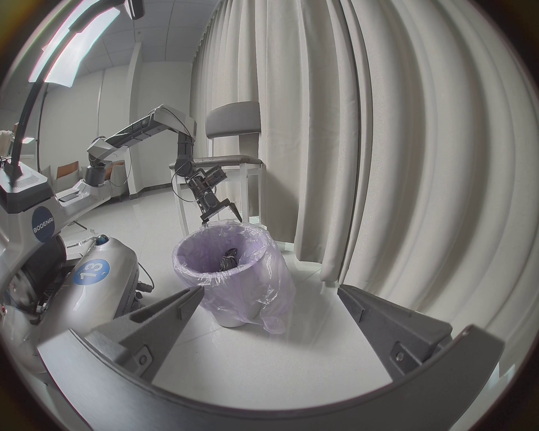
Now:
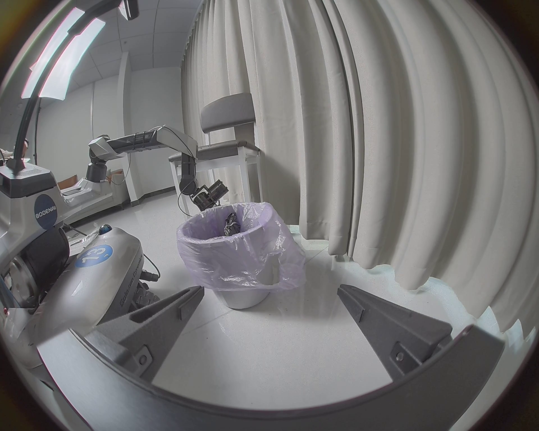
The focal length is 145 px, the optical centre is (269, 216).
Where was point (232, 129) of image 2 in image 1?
[236, 137]
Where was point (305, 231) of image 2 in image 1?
[299, 252]
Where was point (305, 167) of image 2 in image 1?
[306, 192]
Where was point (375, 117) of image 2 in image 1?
[384, 156]
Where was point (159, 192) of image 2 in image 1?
[159, 186]
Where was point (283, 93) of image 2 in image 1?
[292, 108]
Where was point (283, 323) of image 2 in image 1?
[269, 345]
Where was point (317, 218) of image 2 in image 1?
[313, 241]
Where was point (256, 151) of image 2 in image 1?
[258, 164]
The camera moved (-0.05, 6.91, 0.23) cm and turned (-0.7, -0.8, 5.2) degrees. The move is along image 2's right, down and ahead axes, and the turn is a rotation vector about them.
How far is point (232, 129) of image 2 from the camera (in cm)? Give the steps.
Match in image 1: (236, 137)
Lens distortion: too large to triangulate
Depth by eye ≈ 96.2 cm
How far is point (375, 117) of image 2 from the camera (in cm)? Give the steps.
Match in image 1: (384, 156)
Lens distortion: too large to triangulate
Depth by eye ≈ 25.1 cm
